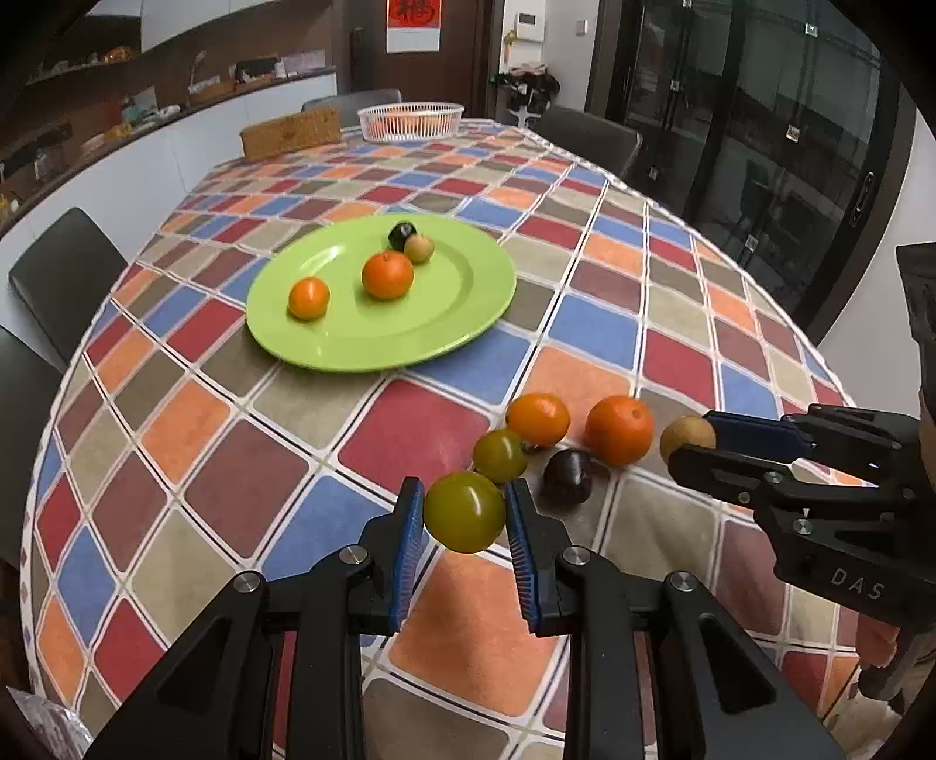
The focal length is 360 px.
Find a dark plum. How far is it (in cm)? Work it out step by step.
Position in the image: (566, 475)
Opposite edges: (566, 506), (568, 449)
Apparent span = sqrt((568 - 566)^2 + (506 - 449)^2) = 57 px
Physical span: about 2.9 cm
Distance = focal length * physical span / apparent span = 360 * 2.9 / 57 = 18.3 cm
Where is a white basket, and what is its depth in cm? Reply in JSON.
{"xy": [410, 120], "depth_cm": 63.0}
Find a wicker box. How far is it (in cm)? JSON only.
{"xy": [290, 134], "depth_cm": 61.9}
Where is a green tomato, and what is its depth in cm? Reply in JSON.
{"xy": [464, 512], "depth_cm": 11.2}
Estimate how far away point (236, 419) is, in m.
0.200
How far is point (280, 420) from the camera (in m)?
0.202
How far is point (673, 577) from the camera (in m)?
0.066
